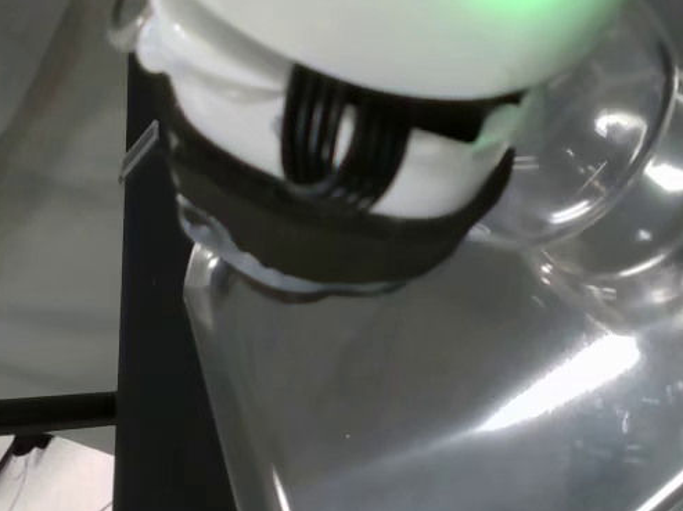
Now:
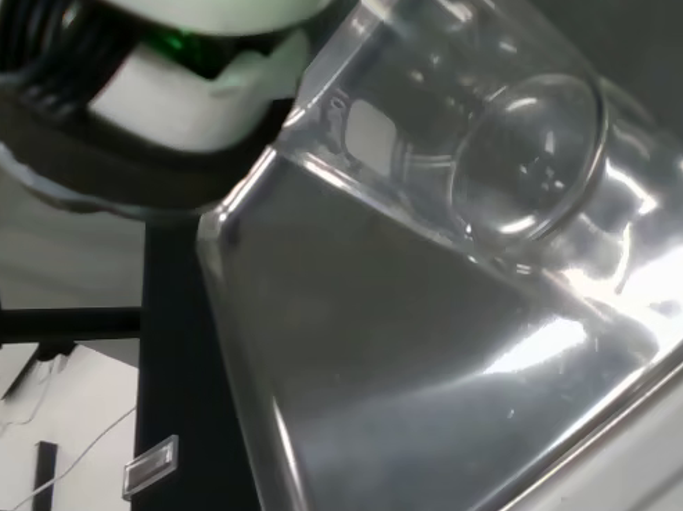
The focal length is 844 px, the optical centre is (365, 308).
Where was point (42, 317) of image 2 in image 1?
[11, 408]
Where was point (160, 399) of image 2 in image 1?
[138, 491]
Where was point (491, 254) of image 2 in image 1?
moved
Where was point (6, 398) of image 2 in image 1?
out of view
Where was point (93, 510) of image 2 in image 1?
out of view
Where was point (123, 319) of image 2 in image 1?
[98, 406]
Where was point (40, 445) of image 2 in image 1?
out of view
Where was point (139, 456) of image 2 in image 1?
out of view
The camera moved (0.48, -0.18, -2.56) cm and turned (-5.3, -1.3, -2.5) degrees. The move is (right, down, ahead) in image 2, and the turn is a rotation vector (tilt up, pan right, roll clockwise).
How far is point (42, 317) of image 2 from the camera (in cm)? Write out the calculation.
In image 1: (11, 408)
Lens distortion: small
Corrected for the turn = (11, 408) rotated by (5.3, 1.3, 2.5) degrees = (33, 314)
Parallax in x = 33 - 42 = -9 px, too small to triangulate
Depth by eye ≈ 50.8 cm
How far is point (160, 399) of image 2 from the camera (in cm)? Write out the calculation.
In image 1: (138, 491)
Lens distortion: small
Corrected for the turn = (138, 491) rotated by (5.3, 1.3, 2.5) degrees = (156, 400)
Parallax in x = 156 - 160 = -4 px, too small to triangulate
Depth by eye ≈ 43.5 cm
